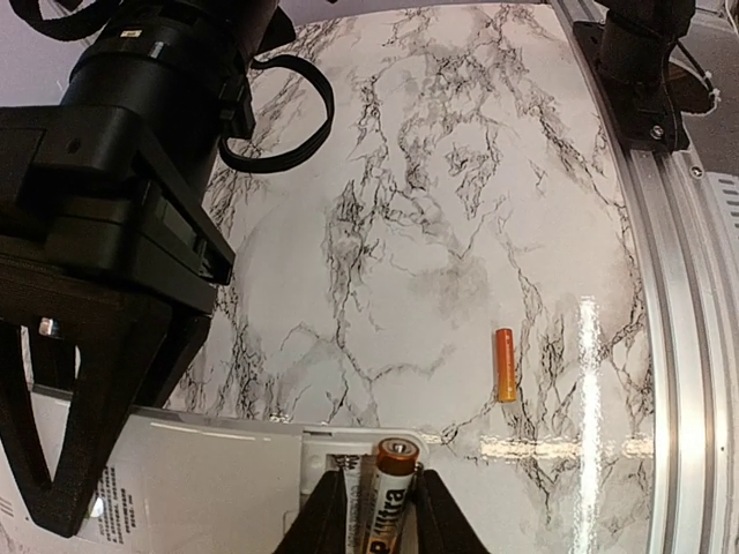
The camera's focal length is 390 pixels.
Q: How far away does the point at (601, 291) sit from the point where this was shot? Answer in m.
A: That's 0.224 m.
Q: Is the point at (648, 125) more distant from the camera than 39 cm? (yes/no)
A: no
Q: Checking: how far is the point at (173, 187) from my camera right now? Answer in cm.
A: It's roughly 7.6 cm from the lens.
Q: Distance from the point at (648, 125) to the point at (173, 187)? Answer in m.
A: I get 0.342 m.
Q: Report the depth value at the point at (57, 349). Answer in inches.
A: 3.9 in or so.
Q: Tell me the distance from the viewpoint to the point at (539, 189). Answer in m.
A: About 0.264 m.
